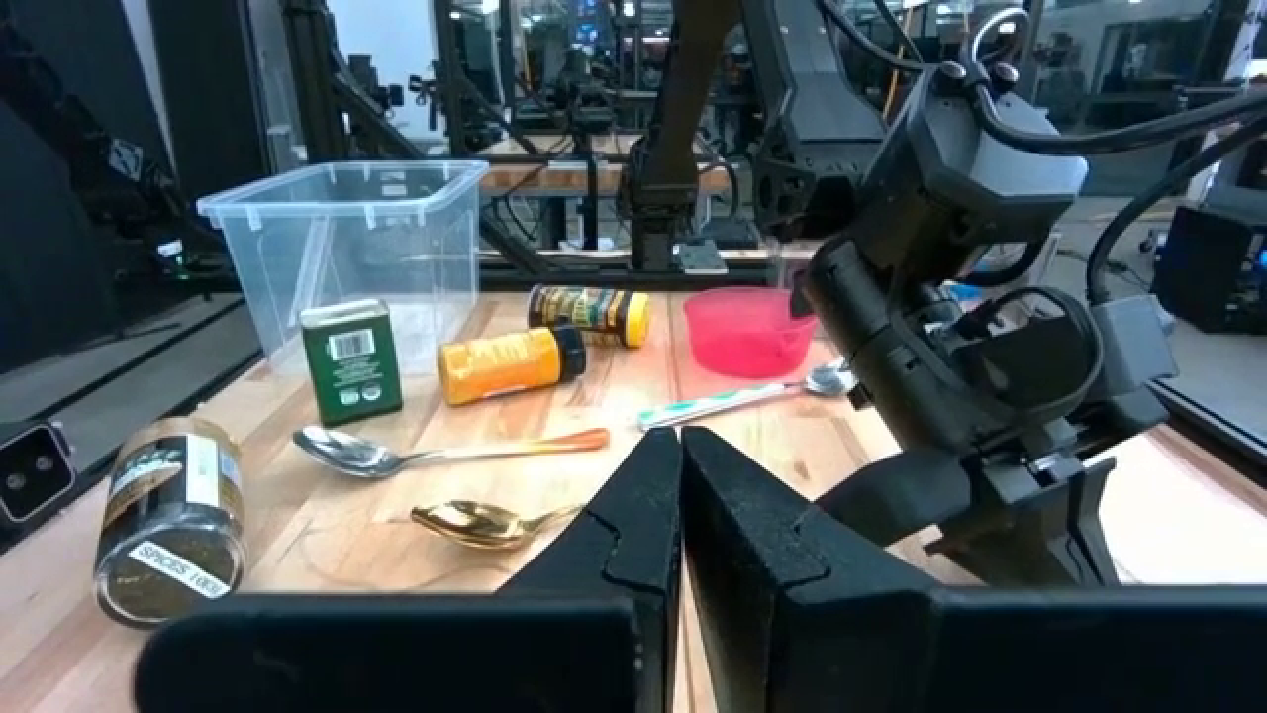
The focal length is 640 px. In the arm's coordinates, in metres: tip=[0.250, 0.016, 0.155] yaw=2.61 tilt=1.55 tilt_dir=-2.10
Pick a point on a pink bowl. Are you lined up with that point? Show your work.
Pink bowl: at (749, 343)
Where the gripper would land, going straight down: below the image
Error right in the image ≈ 0.076 m
Error up in the image ≈ 0.399 m
Image right, in the arm's axes = (cos(yaw), sin(yaw)) = (cos(2.61), sin(2.61)) = (-0.862, 0.507)
Image up, in the arm's axes = (-sin(yaw), cos(yaw)) = (-0.507, -0.862)
Move = error right × image right + error up × image up = 0.076 × (-0.862, 0.507) + 0.399 × (-0.507, -0.862) = (-0.268, -0.305) m
New position = tip + move = (0.250, 0.016) + (-0.268, -0.305) = (-0.018, -0.289) m
Distance to move = √((-0.268)² + (-0.305)²) = 0.406 m
Lined up (within 0.02 m)? 0.406 ≥ 0.02, so no
